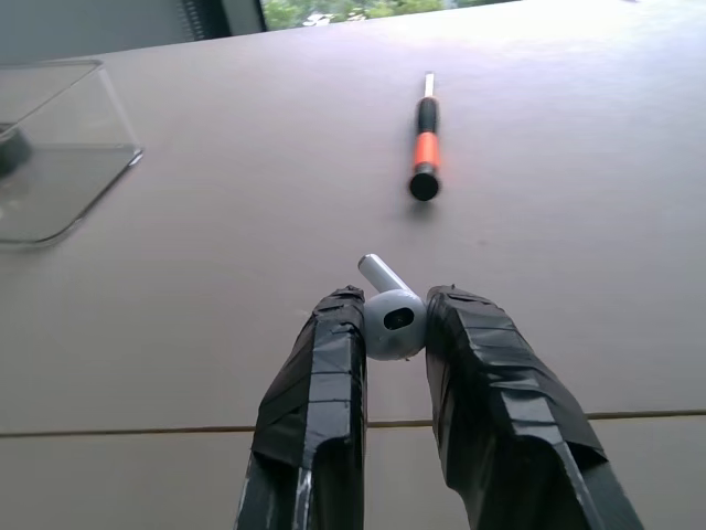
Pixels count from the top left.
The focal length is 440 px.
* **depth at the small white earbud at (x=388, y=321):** 9.2 cm
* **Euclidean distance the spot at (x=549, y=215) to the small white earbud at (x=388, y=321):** 15.2 cm
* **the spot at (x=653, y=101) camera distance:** 26.8 cm
